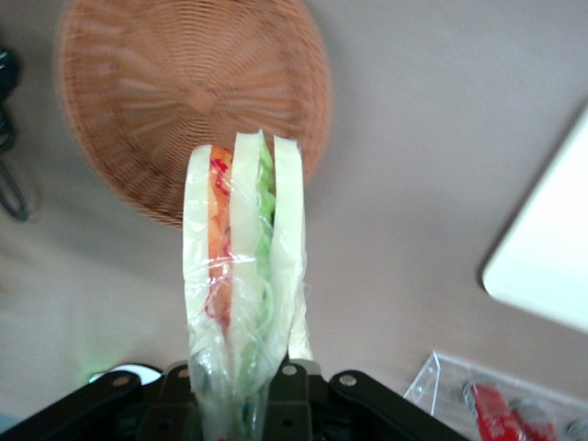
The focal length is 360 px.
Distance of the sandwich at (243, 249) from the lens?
I'd say 4.6 inches.
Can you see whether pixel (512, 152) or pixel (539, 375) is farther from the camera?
Pixel (539, 375), I'd say.
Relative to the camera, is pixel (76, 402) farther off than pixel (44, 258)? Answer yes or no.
no
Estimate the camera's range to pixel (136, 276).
About 20.8 inches from the camera.
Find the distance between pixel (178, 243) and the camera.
About 19.7 inches.
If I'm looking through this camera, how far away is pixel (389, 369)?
Close to 21.2 inches.
